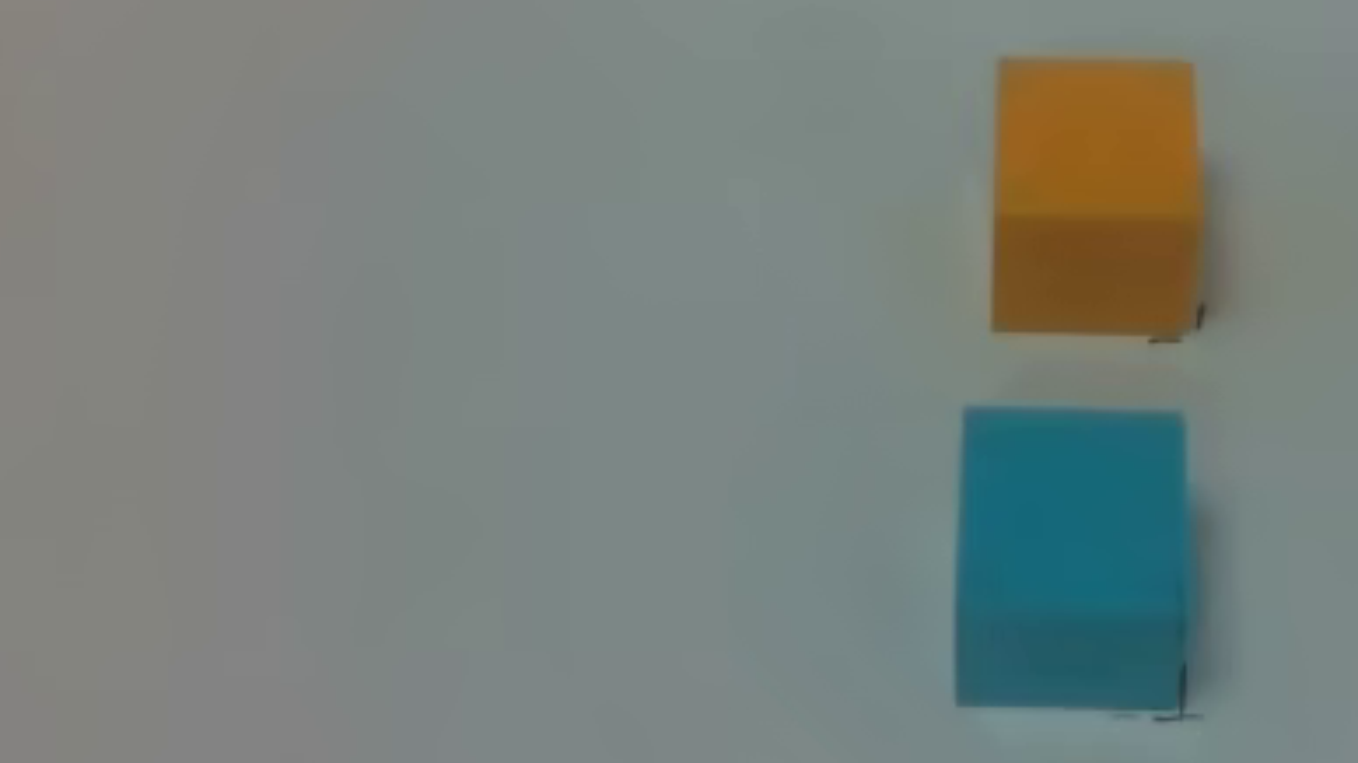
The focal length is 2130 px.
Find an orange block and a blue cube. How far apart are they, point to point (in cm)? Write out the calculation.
Orange block: pixel (1097, 222), depth ≈ 40.9 cm
Blue cube: pixel (1072, 495), depth ≈ 37.3 cm
Difference in the image plane ≈ 5.1 cm
Depth difference = 40.9 − 37.3 = 3.6 cm
Total distance = √(difference in the image plane² + depth difference²) = √(5.1² + 3.6²) = 6.2 cm
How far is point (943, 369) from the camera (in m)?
0.44
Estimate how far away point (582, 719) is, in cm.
39.4
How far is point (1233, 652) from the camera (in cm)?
40.2
